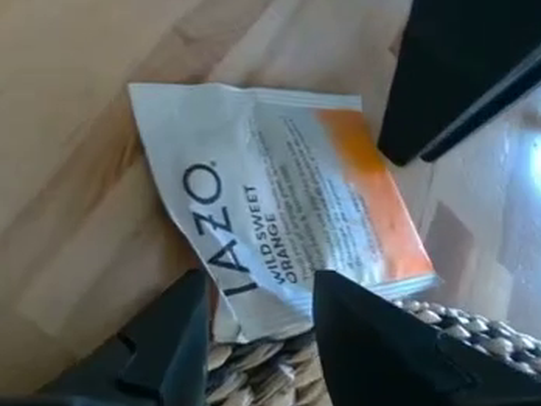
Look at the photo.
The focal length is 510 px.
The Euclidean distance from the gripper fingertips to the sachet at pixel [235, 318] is 0.01 metres.
